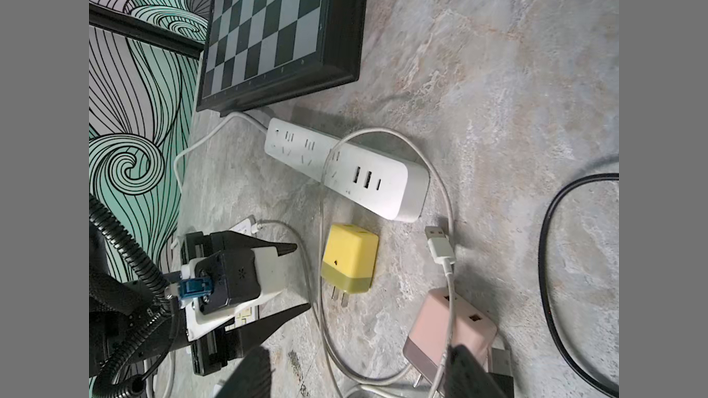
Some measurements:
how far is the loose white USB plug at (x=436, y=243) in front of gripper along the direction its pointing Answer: approximately 4.8 inches
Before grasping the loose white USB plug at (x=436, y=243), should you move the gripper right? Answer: yes
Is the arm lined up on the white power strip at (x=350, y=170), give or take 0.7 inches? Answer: no
